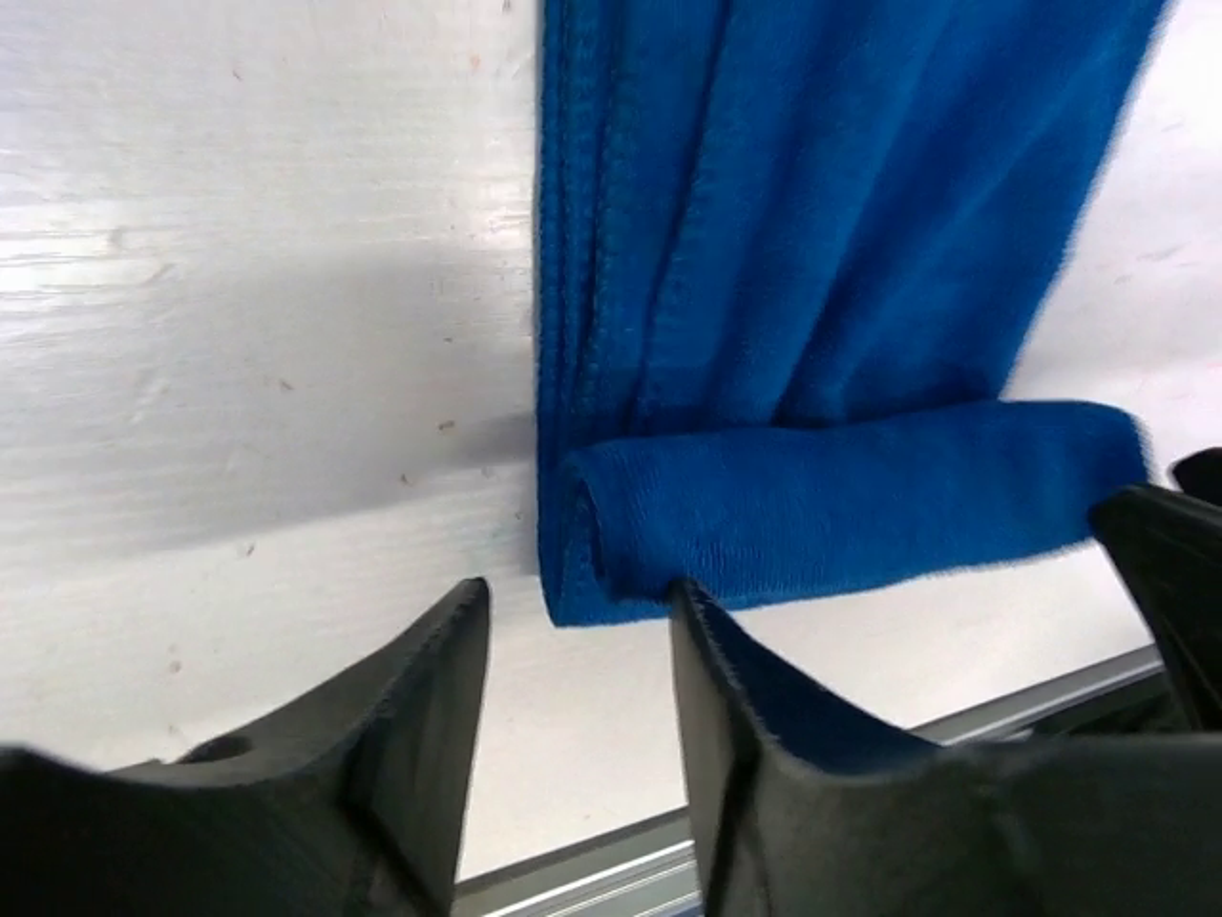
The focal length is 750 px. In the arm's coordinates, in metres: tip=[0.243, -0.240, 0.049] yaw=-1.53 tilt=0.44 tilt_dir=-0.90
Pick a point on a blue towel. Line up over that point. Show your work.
Blue towel: at (812, 201)
Where the gripper would land: (543, 509)
Offset right in the picture ≈ 0.061 m
Offset up in the picture ≈ 0.064 m
Picture right, in the arm's axes = (cos(yaw), sin(yaw)) = (cos(-1.53), sin(-1.53)) = (0.041, -0.999)
Picture up, in the arm's axes = (-sin(yaw), cos(yaw)) = (0.999, 0.041)
Move = offset right · picture right + offset up · picture up = 0.061 · (0.041, -0.999) + 0.064 · (0.999, 0.041) = (0.066, -0.058) m
New position = tip + move = (0.243, -0.240) + (0.066, -0.058) = (0.309, -0.298) m
Length of the move = √(0.066² + (-0.058)²) = 0.088 m
Lined up before moving (within 0.02 m)? 0.088 ≥ 0.02, so no
